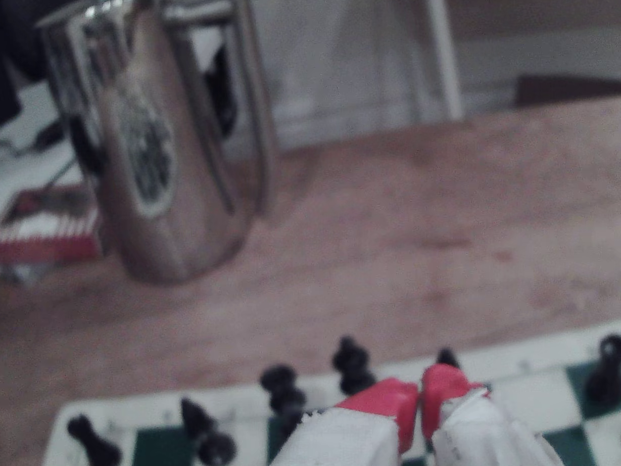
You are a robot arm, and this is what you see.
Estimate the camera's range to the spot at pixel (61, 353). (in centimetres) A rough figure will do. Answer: The camera is 38 cm from the spot at pixel (61, 353).
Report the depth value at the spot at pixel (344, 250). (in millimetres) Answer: 403 mm, roughly.
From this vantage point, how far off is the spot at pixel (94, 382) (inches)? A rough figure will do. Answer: 14 in or so.
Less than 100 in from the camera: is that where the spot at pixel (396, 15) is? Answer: yes
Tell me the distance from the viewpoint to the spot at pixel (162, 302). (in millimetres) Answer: 400 mm from the camera.
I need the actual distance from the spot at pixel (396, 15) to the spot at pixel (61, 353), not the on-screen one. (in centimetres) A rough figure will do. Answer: 136 cm or so.
